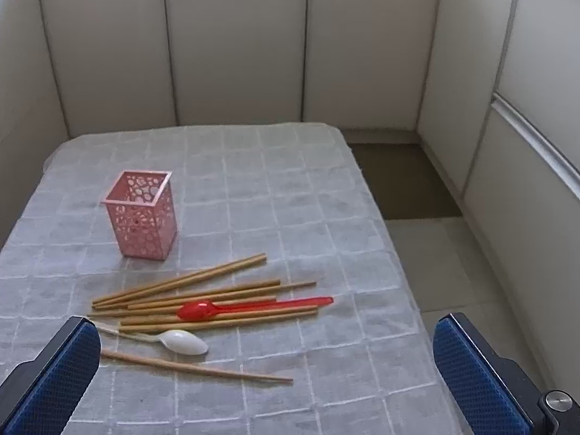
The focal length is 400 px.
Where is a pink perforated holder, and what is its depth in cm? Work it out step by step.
Pixel: (136, 237)
Edges: (139, 171), (139, 257)
Apparent size = 257 - 171 = 86 px
True size ≈ 11.7 cm
Distance from the camera = focal length × true size / apparent size = 400 × 11.7 / 86 = 54.4 cm
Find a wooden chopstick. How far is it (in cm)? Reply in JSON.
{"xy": [219, 271], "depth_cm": 49.6}
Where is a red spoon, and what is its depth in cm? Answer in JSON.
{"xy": [189, 311], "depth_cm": 44.1}
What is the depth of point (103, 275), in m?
0.49
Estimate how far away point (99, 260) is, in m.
0.51
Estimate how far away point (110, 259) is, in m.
0.51
